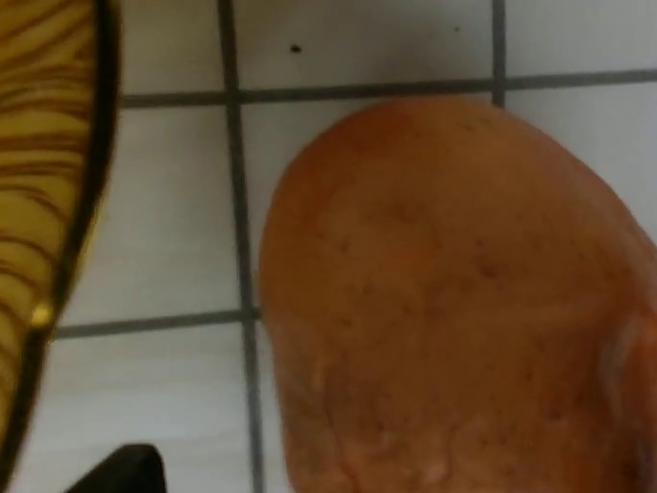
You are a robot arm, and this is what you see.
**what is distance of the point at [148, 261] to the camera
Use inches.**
6.2

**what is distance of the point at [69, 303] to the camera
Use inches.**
6.1

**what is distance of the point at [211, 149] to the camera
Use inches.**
6.1

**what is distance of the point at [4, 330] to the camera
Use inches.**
6.1

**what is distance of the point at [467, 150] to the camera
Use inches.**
4.7

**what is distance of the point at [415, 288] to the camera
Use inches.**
4.5

